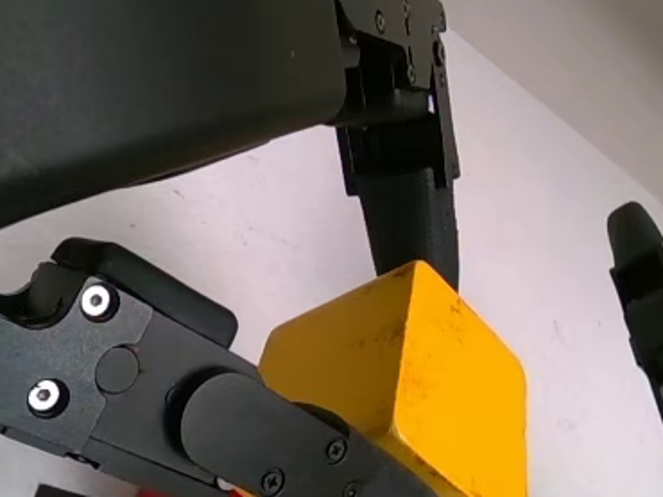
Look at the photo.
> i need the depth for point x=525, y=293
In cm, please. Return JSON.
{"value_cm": 40.9}
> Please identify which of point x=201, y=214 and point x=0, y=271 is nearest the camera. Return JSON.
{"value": "point x=0, y=271"}
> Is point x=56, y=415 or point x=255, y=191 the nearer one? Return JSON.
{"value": "point x=56, y=415"}
